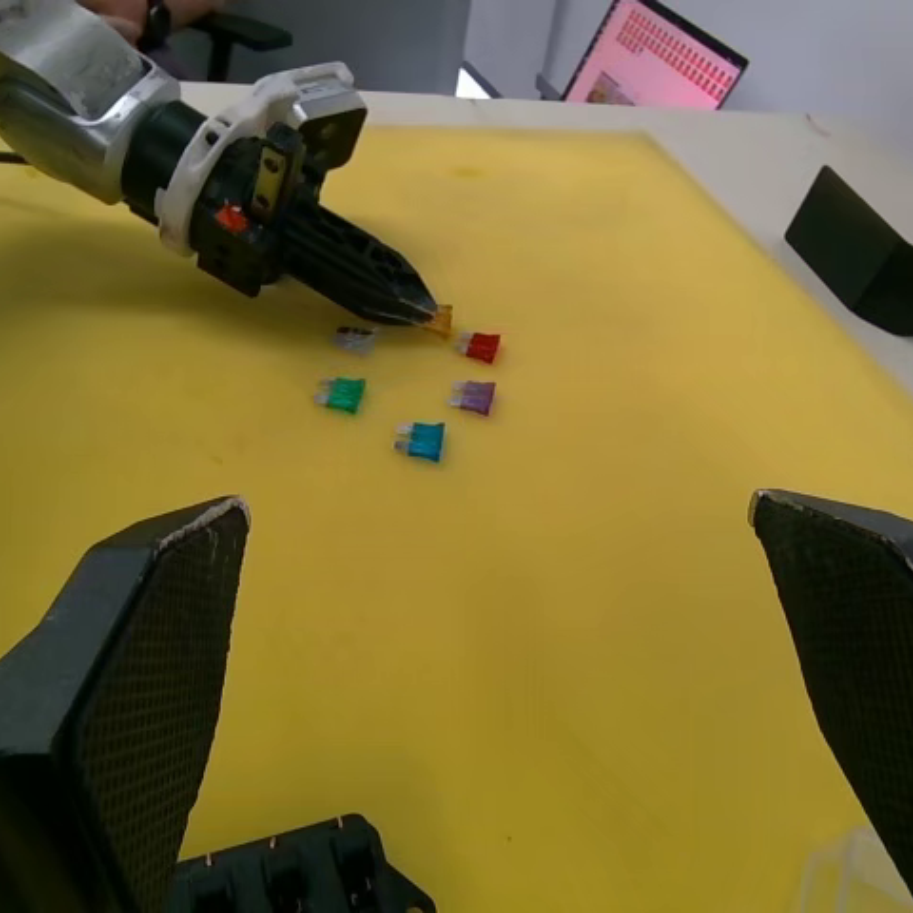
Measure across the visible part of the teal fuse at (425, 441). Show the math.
Physical size ≈ 1.9 cm
Opposite edges: (396, 439), (444, 443)
Apparent size = √((444 - 396)² + (443 - 439)²) = 48 px
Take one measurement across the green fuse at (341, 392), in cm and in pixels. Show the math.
Physical size ≈ 2.0 cm
Opposite edges: (318, 387), (363, 398)
Apparent size = √((363 - 318)² + (398 - 387)²) = 46 px
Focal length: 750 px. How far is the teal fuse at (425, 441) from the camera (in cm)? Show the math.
Depth = focal length · physical size / apparent size = 750 · 1.9 / 48 = 29.7 cm
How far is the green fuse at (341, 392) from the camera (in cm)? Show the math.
Depth = focal length · physical size / apparent size = 750 · 2.0 / 46 = 32.6 cm
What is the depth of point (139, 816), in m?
0.067
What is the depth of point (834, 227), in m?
0.531
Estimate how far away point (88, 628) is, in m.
0.064
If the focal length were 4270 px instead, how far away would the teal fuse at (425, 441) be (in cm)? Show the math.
Depth = focal length · physical size / apparent size = 4270 · 1.9 / 48 = 169.0 cm
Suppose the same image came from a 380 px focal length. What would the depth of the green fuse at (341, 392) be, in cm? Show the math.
Depth = focal length · physical size / apparent size = 380 · 2.0 / 46 = 16.5 cm
